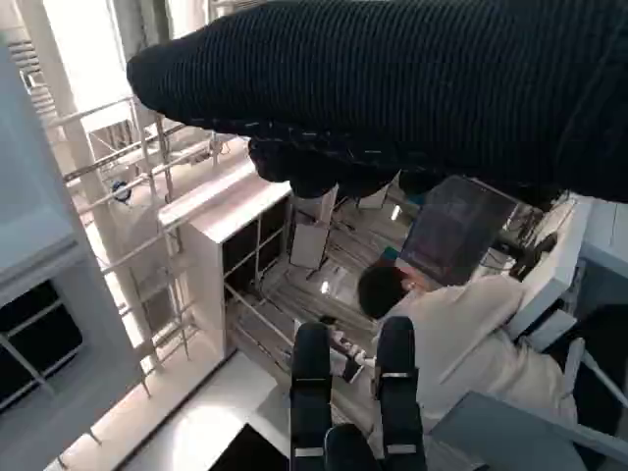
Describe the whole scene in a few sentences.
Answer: The camera looks at a tilted view of a bright indoor space with metal railings, white cabinet-like structures and a shiny floor. A person with dark hair and a light-coloured top is seen from behind near a dark screen-like panel. Black gripper fingers point in from the bottom, and a large black ribbed shape covers much of the top.
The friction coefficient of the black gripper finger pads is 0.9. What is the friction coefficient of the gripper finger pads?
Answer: The friction coefficient of the gripper finger pads is 0.9.
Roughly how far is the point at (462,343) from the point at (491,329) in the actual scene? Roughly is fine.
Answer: approximately 70 millimeters
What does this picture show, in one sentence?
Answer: It shows a wrist-camera view past black gripper fingers of a dark-haired person in a light top, in a bright room with metal railings and white furniture.
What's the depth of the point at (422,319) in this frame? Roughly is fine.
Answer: approximately 871 millimeters
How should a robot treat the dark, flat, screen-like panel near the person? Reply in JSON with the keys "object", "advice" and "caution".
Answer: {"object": "dark flat screen-like panel", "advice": "hold it gently by its edges and avoid pressing on the flat face", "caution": "wait until the person nearby is clear before moving"}
